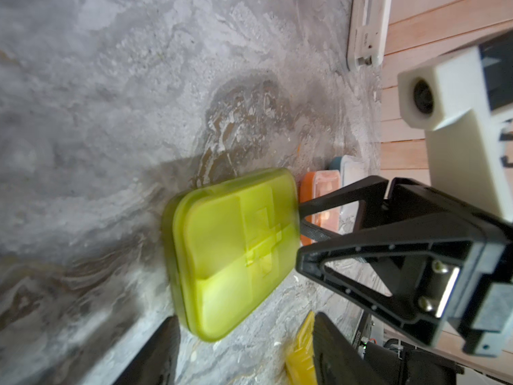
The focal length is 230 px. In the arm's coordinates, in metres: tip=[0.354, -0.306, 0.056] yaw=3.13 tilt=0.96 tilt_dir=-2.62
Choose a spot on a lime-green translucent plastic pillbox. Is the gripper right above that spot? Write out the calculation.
Lime-green translucent plastic pillbox: at (229, 254)
Spot straight below the gripper: (216, 308)
Offset right in the image ~ 0.008 m
Offset up in the image ~ 0.023 m
Image right, in the arm's axes = (cos(yaw), sin(yaw)) = (cos(3.13), sin(3.13)) = (-1.000, 0.012)
Image up, in the arm's axes = (-sin(yaw), cos(yaw)) = (-0.012, -1.000)
Move = offset right * image right + offset up * image up = 0.008 * (-1.000, 0.012) + 0.023 * (-0.012, -1.000) = (-0.008, -0.023) m
Goal = tip + move = (0.354, -0.306) + (-0.008, -0.023) = (0.346, -0.329) m
Distance to move = sqrt((-0.008)**2 + (-0.023)**2) = 0.024 m
Lined up (within 0.02 m)? 0.024 >= 0.02, so no
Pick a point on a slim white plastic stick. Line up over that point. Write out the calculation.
Slim white plastic stick: at (368, 24)
Spot straight below the gripper: (216, 308)
Offset right in the image ~ 0.240 m
Offset up in the image ~ 0.233 m
Image right, in the arm's axes = (cos(yaw), sin(yaw)) = (cos(3.13), sin(3.13)) = (-1.000, 0.012)
Image up, in the arm's axes = (-sin(yaw), cos(yaw)) = (-0.012, -1.000)
Move = offset right * image right + offset up * image up = 0.240 * (-1.000, 0.012) + 0.233 * (-0.012, -1.000) = (-0.243, -0.230) m
Goal = tip + move = (0.354, -0.306) + (-0.243, -0.230) = (0.111, -0.536) m
Distance to move = sqrt((-0.243)**2 + (-0.230)**2) = 0.335 m
Lined up already (within 0.02 m)? 0.335 >= 0.02, so no
